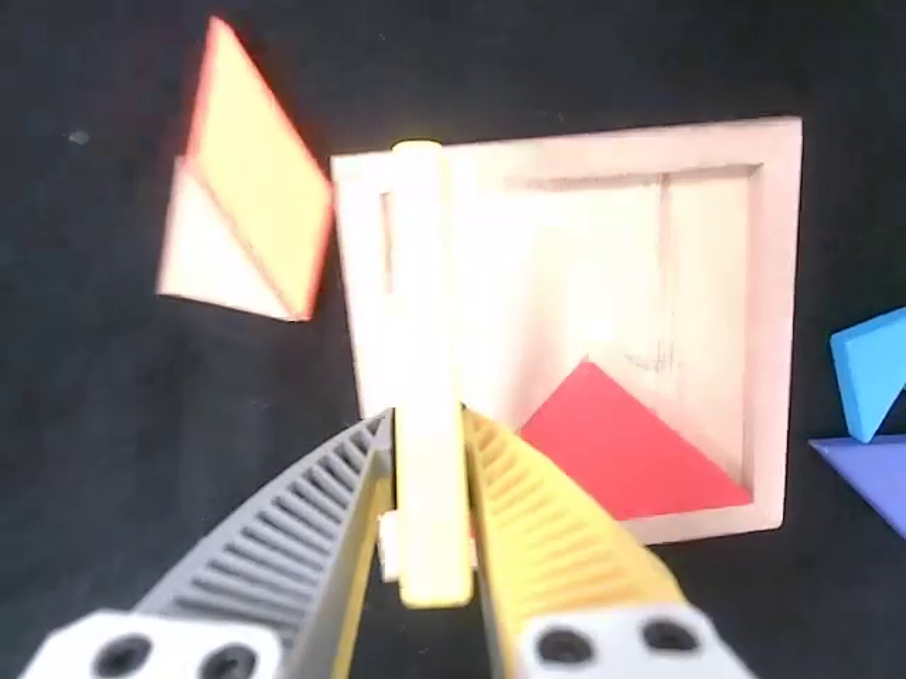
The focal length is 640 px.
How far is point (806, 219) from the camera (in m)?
0.183
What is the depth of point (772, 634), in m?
0.213
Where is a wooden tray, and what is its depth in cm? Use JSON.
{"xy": [773, 324], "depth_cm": 18.5}
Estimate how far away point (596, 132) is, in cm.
17.4
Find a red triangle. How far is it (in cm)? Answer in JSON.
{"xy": [623, 451], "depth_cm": 19.0}
